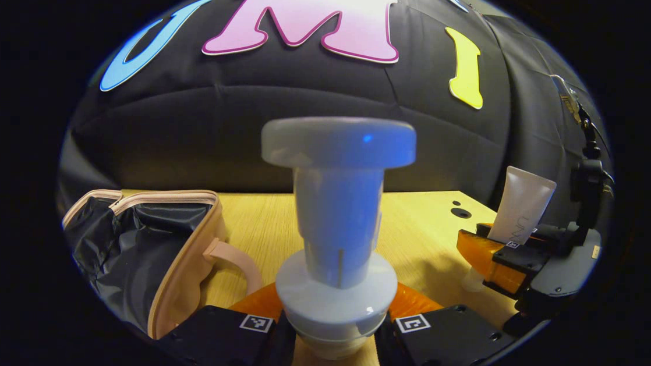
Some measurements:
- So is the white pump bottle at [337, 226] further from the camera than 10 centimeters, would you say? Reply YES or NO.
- NO.
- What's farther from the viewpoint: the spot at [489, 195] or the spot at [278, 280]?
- The spot at [489, 195].
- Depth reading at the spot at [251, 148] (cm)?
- ~31.1 centimeters.
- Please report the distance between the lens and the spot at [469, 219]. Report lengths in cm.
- ~31.5 centimeters.
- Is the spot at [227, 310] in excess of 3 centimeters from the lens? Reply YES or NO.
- YES.
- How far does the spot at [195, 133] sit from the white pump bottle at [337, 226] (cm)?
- ~34.9 centimeters.
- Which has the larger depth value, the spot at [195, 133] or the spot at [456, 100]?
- The spot at [456, 100].
